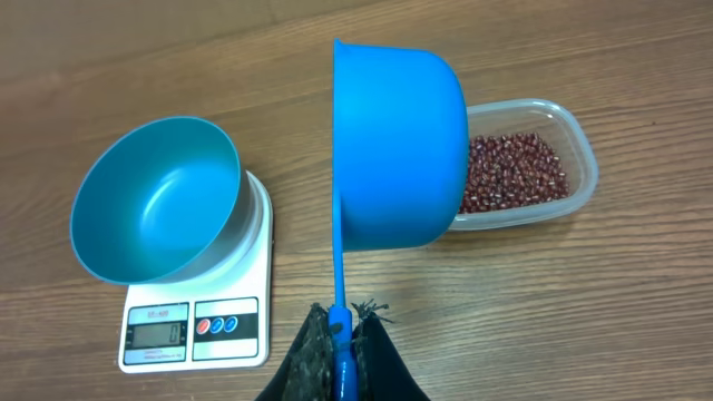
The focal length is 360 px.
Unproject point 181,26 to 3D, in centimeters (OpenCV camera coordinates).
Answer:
(-26.5, -26.5, 55.1)

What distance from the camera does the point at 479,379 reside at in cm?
31.4

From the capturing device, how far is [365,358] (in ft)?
0.22

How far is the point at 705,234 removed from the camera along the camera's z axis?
1.094 feet

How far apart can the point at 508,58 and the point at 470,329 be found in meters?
0.34

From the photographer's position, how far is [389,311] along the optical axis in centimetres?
35.1

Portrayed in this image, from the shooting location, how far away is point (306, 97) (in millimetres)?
484

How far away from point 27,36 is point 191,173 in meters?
0.41

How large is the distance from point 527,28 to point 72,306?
0.65m

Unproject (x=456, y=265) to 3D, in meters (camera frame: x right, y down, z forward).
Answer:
(0.102, 0.066, 0.359)

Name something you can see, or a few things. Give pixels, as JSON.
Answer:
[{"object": "scoop", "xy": [397, 145]}]

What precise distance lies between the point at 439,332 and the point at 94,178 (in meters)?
0.37

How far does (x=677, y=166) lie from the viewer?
36.4cm

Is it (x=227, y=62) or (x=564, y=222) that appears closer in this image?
(x=564, y=222)

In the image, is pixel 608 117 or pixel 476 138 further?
pixel 608 117

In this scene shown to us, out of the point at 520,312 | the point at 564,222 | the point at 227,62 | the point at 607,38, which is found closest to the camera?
the point at 520,312

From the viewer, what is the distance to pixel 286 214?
413 mm

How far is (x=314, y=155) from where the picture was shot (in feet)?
1.45
